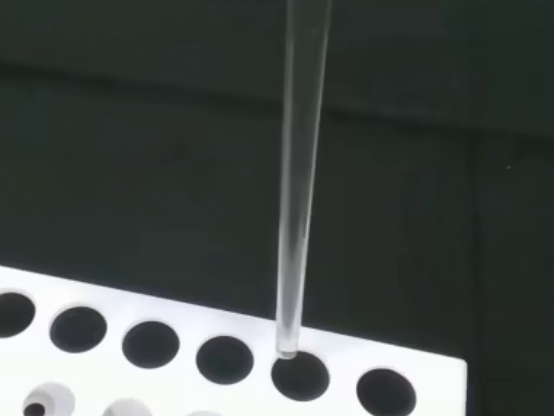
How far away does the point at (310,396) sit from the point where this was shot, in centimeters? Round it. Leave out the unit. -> 34
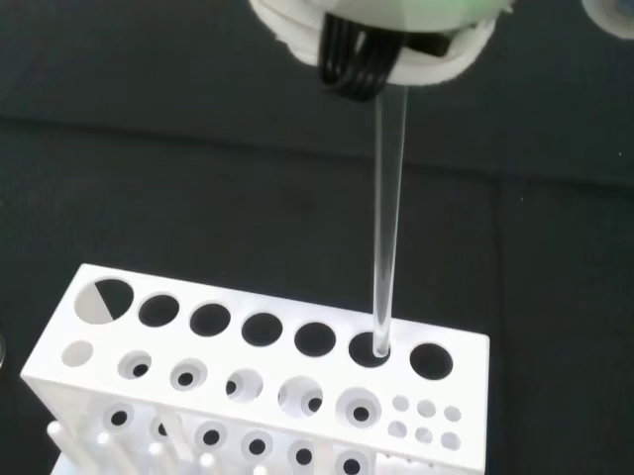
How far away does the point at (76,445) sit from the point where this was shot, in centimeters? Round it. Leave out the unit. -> 32
